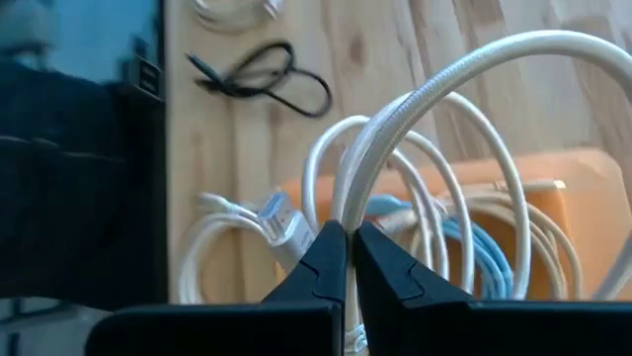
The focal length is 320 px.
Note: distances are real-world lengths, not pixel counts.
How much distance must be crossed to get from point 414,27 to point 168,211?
0.355m

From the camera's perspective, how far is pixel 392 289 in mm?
62

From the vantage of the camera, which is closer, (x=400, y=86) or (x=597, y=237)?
(x=597, y=237)

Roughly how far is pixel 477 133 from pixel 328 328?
31.9cm

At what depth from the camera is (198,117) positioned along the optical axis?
0.400 meters

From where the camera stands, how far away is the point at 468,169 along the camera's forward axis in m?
0.273

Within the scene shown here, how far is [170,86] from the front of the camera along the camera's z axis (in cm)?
42.1

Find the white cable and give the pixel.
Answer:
(434, 89)

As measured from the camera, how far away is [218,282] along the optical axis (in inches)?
13.87

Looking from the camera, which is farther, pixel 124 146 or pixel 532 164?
pixel 124 146

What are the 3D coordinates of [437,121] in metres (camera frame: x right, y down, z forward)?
(0.116, -0.057, 0.322)

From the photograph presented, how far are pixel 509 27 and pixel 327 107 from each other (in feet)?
0.659

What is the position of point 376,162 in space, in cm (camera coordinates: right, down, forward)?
(1.6, -0.5, 9.6)

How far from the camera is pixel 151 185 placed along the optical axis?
39.9 centimetres

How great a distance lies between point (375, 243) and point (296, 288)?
0.030 m

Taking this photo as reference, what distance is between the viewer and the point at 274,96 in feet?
1.223

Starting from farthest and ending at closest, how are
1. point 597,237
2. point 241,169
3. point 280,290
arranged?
point 241,169, point 597,237, point 280,290

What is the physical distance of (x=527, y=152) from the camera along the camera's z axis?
0.968 ft
